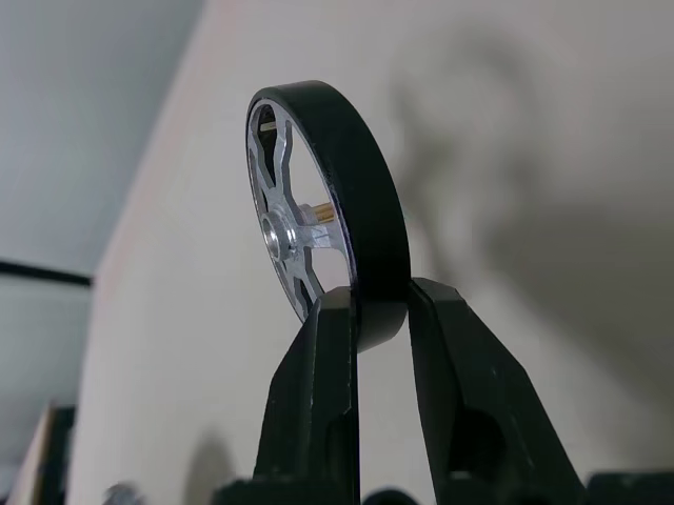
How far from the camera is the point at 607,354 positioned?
0.328 ft

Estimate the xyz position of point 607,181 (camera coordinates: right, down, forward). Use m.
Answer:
(0.072, -0.019, 0.108)

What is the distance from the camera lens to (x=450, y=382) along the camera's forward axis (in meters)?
0.066

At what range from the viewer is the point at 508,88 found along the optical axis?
135 mm

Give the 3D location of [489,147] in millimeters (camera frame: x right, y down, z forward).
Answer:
(52, -35, 137)

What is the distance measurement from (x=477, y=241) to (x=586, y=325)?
4.1 cm

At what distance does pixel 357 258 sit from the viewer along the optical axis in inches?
3.37

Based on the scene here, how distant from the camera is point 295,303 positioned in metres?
0.150

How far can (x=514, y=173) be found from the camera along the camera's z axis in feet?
0.420

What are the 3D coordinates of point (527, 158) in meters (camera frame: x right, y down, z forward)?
(0.059, -0.029, 0.126)

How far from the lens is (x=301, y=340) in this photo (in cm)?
7.6

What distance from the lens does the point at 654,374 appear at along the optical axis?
0.093m

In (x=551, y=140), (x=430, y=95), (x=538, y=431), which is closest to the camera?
(x=538, y=431)

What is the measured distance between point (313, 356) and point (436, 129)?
0.117 meters

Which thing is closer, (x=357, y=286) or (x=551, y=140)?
(x=357, y=286)

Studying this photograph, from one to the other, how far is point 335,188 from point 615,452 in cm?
8.8

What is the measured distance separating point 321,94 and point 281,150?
1.39 inches

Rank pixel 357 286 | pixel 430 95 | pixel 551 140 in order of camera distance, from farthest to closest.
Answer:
pixel 430 95
pixel 551 140
pixel 357 286

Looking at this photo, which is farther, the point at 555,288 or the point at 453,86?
the point at 453,86

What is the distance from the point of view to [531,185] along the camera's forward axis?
4.84 inches

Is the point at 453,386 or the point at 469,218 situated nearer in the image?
the point at 453,386

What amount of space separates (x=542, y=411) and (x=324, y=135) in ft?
0.216

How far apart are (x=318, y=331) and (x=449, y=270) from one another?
0.261 ft
